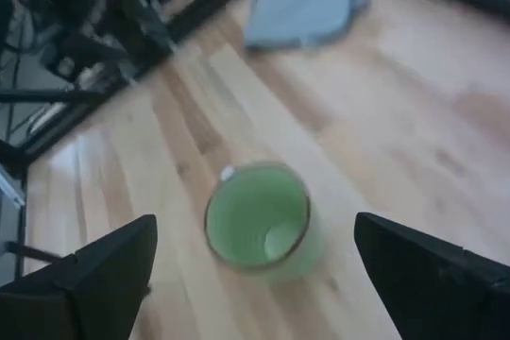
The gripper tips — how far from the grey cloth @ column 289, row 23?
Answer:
437 mm.
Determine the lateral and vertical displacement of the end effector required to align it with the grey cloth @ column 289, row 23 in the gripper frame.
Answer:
84 mm right / 103 mm up.
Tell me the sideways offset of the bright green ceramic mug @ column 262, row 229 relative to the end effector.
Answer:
26 mm right.
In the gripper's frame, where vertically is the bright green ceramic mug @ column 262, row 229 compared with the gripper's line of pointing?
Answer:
114 mm down.
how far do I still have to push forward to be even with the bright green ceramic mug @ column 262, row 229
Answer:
182 mm.
